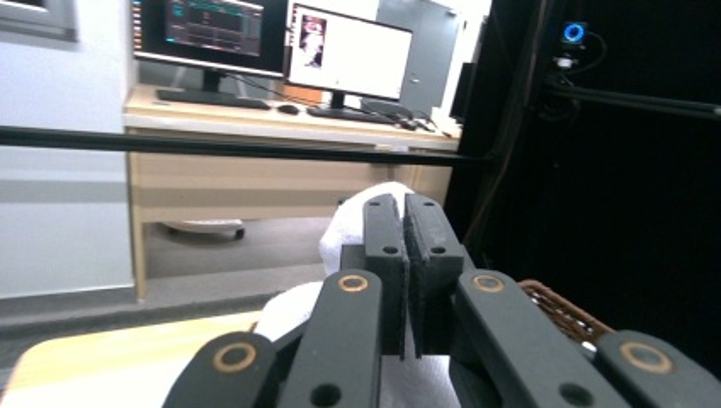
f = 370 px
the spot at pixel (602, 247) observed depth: 1.33 meters.
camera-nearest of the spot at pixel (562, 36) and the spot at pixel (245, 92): The spot at pixel (562, 36).
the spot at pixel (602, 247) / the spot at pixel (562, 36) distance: 0.80 meters.
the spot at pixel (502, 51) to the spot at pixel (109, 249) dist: 1.63 meters.
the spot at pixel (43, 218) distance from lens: 1.20 meters.
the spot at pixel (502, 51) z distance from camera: 1.41 meters.
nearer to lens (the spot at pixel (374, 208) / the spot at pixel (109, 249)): The spot at pixel (374, 208).
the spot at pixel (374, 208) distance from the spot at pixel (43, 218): 1.51 meters.
